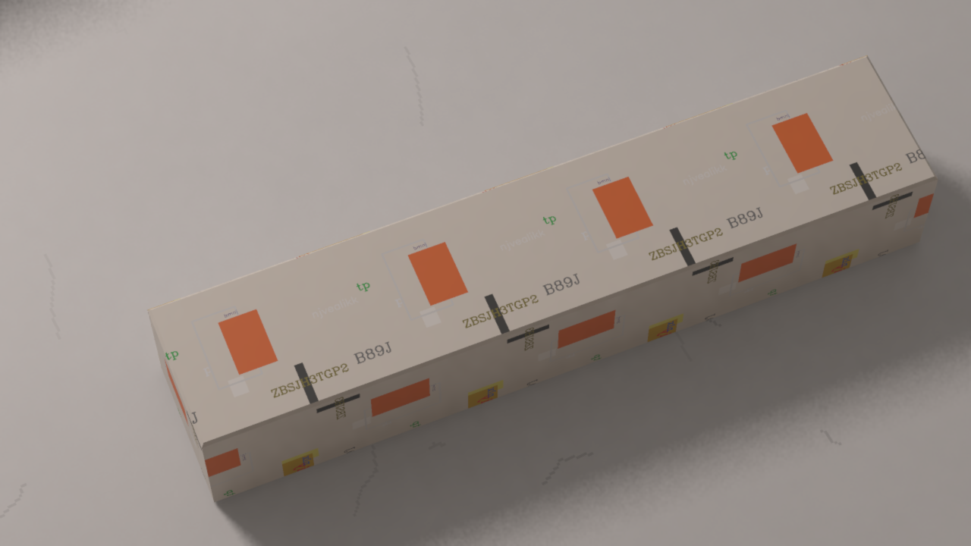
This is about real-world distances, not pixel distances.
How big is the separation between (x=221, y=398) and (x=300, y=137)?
0.104 metres

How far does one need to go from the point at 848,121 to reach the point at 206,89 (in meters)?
0.180

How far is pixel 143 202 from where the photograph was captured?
0.718 m

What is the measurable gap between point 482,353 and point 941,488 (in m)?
0.125

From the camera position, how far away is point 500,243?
0.672 metres

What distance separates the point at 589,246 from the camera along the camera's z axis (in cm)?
67.1

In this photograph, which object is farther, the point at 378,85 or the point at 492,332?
the point at 378,85

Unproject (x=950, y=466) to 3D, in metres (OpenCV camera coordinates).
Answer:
(0.121, 0.050, 0.680)

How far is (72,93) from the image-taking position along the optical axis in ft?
2.410

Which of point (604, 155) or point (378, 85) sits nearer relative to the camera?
point (604, 155)

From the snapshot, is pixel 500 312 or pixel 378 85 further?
pixel 378 85

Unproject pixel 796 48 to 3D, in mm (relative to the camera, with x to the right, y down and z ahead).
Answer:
(88, -64, 742)

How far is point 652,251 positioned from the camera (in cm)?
67.0

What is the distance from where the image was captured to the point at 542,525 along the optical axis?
67.2 centimetres

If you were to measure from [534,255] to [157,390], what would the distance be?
107 mm

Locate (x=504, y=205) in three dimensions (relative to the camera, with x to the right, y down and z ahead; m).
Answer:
(0.005, -0.017, 0.677)

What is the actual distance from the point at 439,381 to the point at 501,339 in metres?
0.020

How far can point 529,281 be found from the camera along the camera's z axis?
2.186ft

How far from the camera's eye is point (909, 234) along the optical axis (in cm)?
70.4

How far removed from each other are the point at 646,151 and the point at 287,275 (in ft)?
0.326

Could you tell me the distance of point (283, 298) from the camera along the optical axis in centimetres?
66.4
